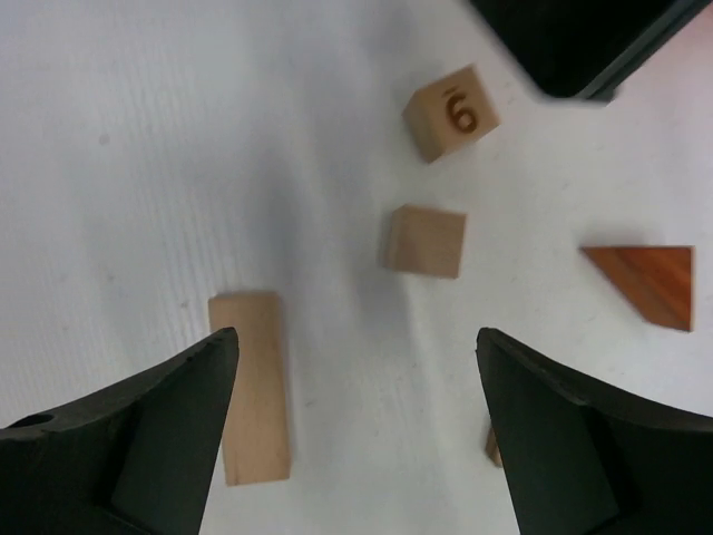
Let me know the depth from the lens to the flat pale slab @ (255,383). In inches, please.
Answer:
Roughly 8.0 inches
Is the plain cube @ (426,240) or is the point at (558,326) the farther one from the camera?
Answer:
The point at (558,326)
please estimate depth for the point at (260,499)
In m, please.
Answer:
Roughly 0.220 metres
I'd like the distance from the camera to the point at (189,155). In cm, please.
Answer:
Roughly 21.0 centimetres
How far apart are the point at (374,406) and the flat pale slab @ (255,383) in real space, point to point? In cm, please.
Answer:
Roughly 6.2 centimetres
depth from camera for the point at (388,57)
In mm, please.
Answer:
Roughly 219 millimetres
